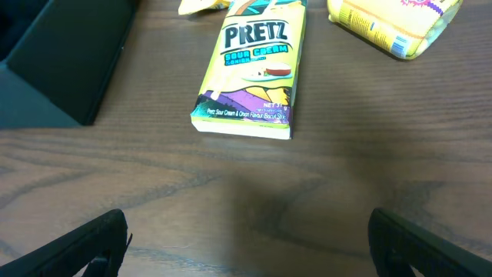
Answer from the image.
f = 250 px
Input: Follow the gripper's pointing line: does it get within 39 millimeters of the yellow pack at pixel column 247, row 95? (yes/no)
Output: yes
Input: What's the left-right separation from the fingertips to the yellow packet at pixel column 402, row 24?
Output: 124 millimeters to the right
Input: Please tell me how far I should go up or down in the gripper frame to center on the yellow packet at pixel column 402, row 24.
Output: 71 millimeters up
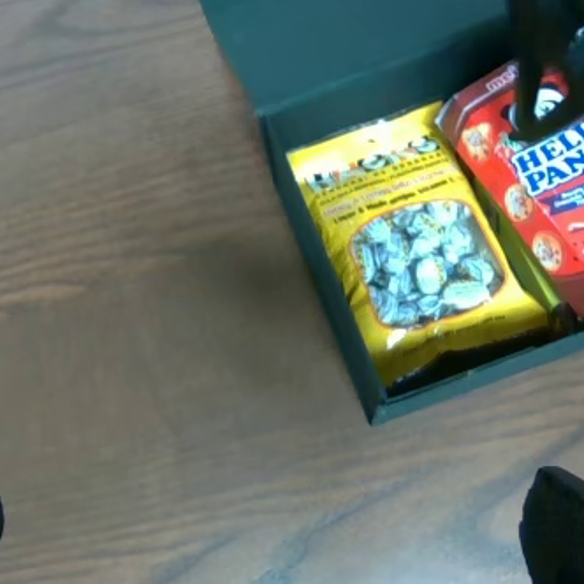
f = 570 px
Input: What's the left-right separation from the fingertips to the yellow pack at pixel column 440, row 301?
Output: 108 millimeters to the right
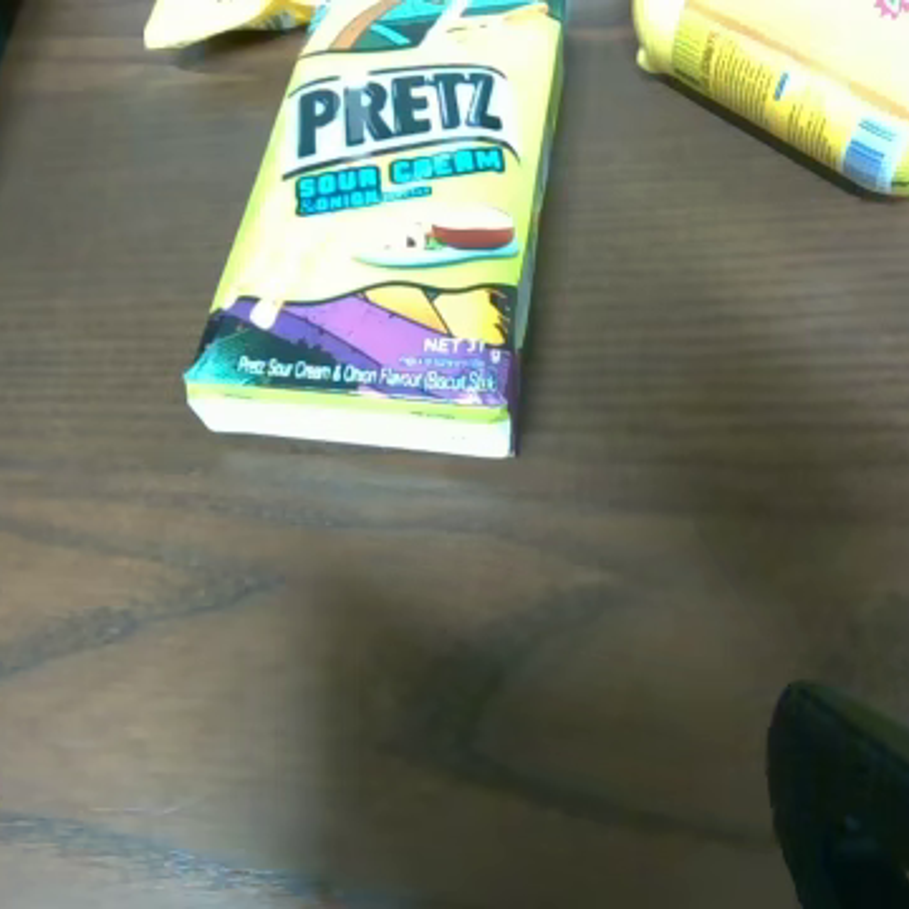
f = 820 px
Input: What's the left-right separation from the fingertips to the yellow packet at pixel column 879, row 79?
Output: 124 millimeters to the right
